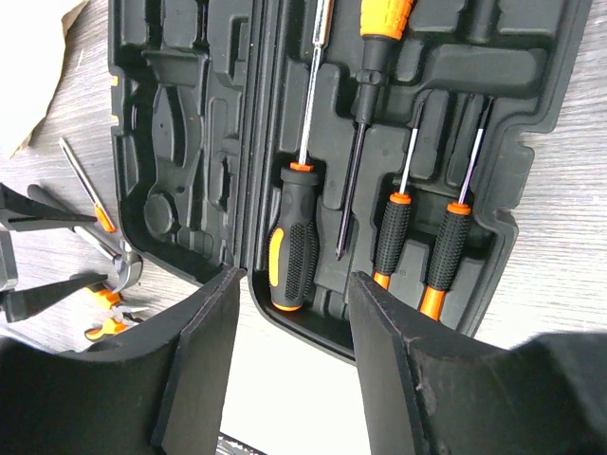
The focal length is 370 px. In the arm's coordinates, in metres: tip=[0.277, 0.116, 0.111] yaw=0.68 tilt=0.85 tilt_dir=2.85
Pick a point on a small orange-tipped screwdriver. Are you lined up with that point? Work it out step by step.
Small orange-tipped screwdriver: at (448, 251)
Going straight down, the gripper lands at: (366, 241)
Error right in the picture ≈ 0.045 m
Error up in the picture ≈ 0.000 m
Picture right, in the arm's axes = (cos(yaw), sin(yaw)) = (cos(0.68), sin(0.68)) = (0.778, 0.629)
Picture up, in the arm's axes = (-sin(yaw), cos(yaw)) = (-0.629, 0.778)
Move = error right · picture right + error up · picture up = 0.045 · (0.778, 0.629) + 0.000 · (-0.629, 0.778) = (0.035, 0.028) m
Target = tip + move = (0.277, 0.116) + (0.035, 0.028) = (0.312, 0.144) m
Distance to move = √(0.035² + 0.028²) = 0.045 m
Lined up (within 0.02 m)? 0.045 ≥ 0.02, so no
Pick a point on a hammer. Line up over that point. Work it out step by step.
Hammer: at (127, 263)
Going straight down, the gripper lands at: (366, 241)
Error right in the picture ≈ -0.259 m
Error up in the picture ≈ -0.057 m
Picture right, in the arm's axes = (cos(yaw), sin(yaw)) = (cos(0.68), sin(0.68)) = (0.778, 0.629)
Picture up, in the arm's axes = (-sin(yaw), cos(yaw)) = (-0.629, 0.778)
Move = error right · picture right + error up · picture up = -0.259 · (0.778, 0.629) + (-0.057) · (-0.629, 0.778) = (-0.166, -0.207) m
Target = tip + move = (0.277, 0.116) + (-0.166, -0.207) = (0.111, -0.091) m
Distance to move = √((-0.166)² + (-0.207)²) = 0.265 m
Lined up already (within 0.02 m)? 0.265 ≥ 0.02, so no
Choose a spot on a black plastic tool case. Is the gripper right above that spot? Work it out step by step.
Black plastic tool case: at (211, 71)
Going straight down, the gripper lands at: (366, 241)
Error right in the picture ≈ -0.127 m
Error up in the picture ≈ 0.107 m
Picture right, in the arm's axes = (cos(yaw), sin(yaw)) = (cos(0.68), sin(0.68)) = (0.778, 0.629)
Picture up, in the arm's axes = (-sin(yaw), cos(yaw)) = (-0.629, 0.778)
Move = error right · picture right + error up · picture up = -0.127 · (0.778, 0.629) + 0.107 · (-0.629, 0.778) = (-0.166, 0.003) m
Target = tip + move = (0.277, 0.116) + (-0.166, 0.003) = (0.111, 0.119) m
Distance to move = √((-0.166)² + 0.003²) = 0.166 m
Lined up (within 0.02 m)? 0.166 ≥ 0.02, so no
